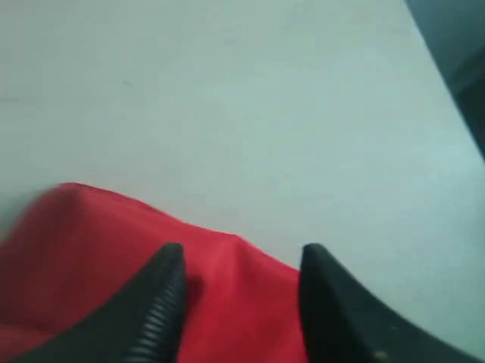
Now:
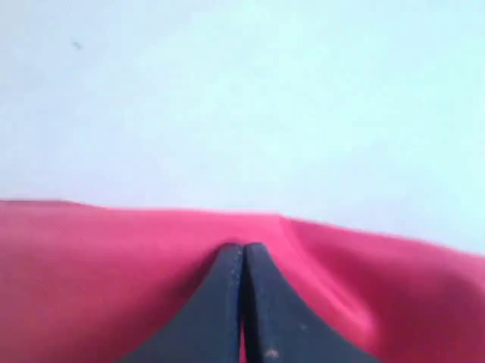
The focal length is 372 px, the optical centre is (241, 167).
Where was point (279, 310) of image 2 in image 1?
on the gripper
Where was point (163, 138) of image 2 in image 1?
[175, 145]
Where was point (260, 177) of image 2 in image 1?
[223, 177]
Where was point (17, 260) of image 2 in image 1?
[93, 195]
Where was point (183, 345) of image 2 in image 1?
on the gripper
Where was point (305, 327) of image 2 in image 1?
on the gripper
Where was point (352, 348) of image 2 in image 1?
on the gripper
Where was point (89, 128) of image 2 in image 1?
[134, 130]
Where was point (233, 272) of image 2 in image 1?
on the gripper
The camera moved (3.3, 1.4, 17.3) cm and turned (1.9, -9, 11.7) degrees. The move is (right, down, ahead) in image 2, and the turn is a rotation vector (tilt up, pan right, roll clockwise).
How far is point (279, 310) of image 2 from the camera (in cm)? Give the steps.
In image 1: it moves with the camera, so can't triangulate
Depth ≈ 7.9 cm
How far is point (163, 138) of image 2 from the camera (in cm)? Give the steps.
In image 1: (175, 145)
Lens distortion: small
Without the rotation = (175, 145) rotated by (-1.9, 9, -11.7) degrees = (232, 165)
Disparity in x = 232 - 163 = 69 px
Pixels from centre = 232 - 241 = -9 px
Depth = (focal length · move right - pixels from centre · move ahead) / disparity = (372 · 3.3 - (-9) · 17.3) / 69 = (1227.6 - (-155.7)) / 69 = 1383.3 / 69 = 20.0 cm
